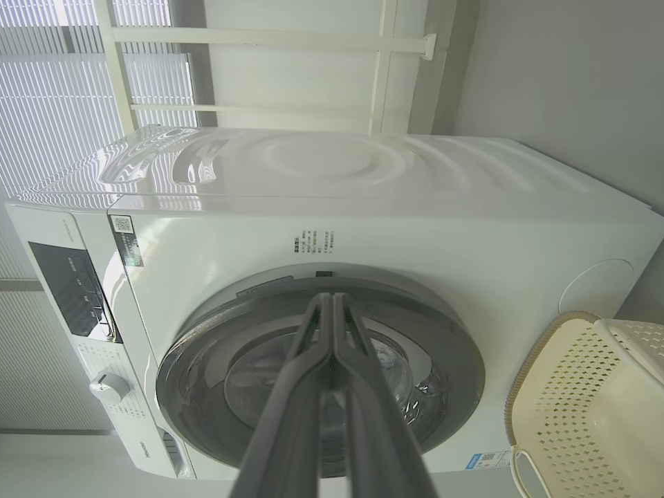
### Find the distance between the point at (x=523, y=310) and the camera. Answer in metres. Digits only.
0.481

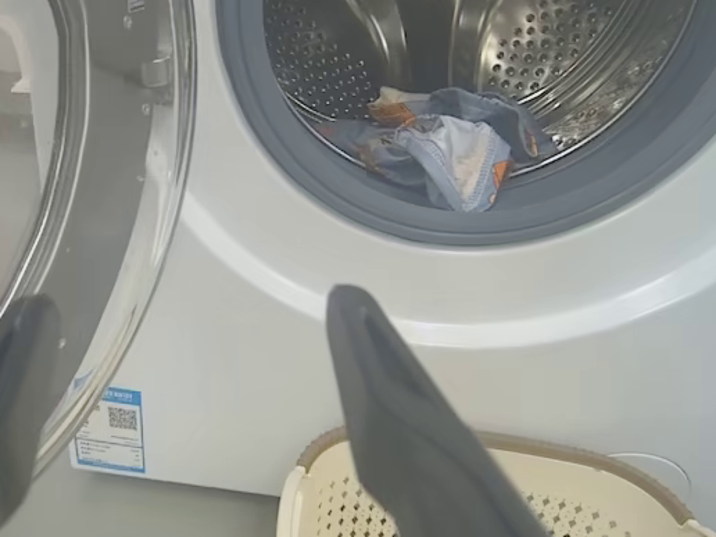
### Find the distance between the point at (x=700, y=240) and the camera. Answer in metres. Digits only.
0.516

